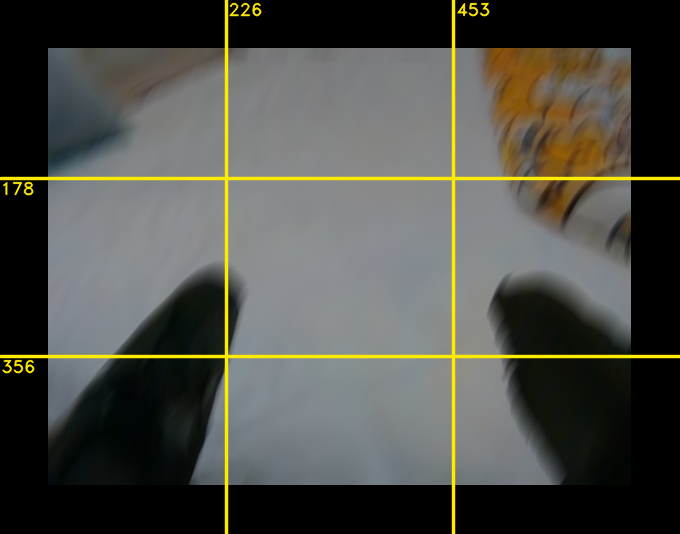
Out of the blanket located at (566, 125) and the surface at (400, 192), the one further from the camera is the blanket located at (566, 125).
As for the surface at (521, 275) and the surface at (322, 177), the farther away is the surface at (322, 177).
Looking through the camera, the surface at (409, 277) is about 0.374 metres away.
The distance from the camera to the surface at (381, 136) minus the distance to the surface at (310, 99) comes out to -0.154 metres.
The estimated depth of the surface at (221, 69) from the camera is 0.978 metres.
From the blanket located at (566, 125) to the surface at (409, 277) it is 0.425 metres.
